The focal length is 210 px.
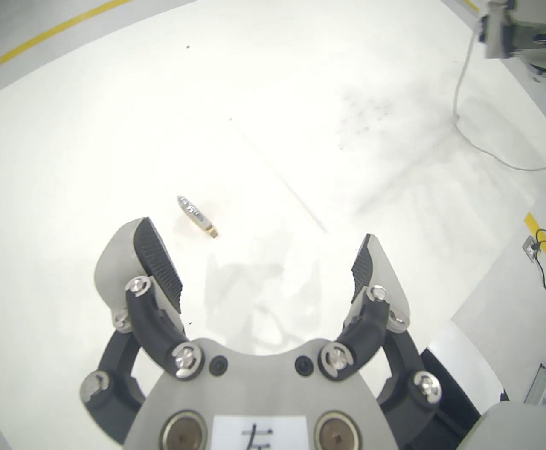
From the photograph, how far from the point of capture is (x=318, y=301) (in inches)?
8.91

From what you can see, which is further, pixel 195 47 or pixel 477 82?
pixel 477 82

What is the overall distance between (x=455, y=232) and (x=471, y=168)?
0.118 metres

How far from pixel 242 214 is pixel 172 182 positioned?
0.287 feet

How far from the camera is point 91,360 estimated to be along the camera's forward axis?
0.187 m

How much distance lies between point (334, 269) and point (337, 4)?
0.461m

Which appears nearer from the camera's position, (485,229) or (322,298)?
(322,298)

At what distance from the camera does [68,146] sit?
0.222m

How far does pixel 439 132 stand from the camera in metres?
0.299

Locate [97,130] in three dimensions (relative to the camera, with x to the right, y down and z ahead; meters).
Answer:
(-0.200, -0.115, 0.231)

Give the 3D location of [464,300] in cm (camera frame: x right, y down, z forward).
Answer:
(26.6, 9.9, 25.4)

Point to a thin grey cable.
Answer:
[458,87]

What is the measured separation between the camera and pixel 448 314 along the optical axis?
0.247 metres

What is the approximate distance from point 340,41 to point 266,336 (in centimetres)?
44.2

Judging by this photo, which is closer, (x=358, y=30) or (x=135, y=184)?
(x=135, y=184)

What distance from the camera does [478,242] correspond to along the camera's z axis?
27.3 centimetres

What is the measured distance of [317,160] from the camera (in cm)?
26.0

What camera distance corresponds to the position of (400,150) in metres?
0.280
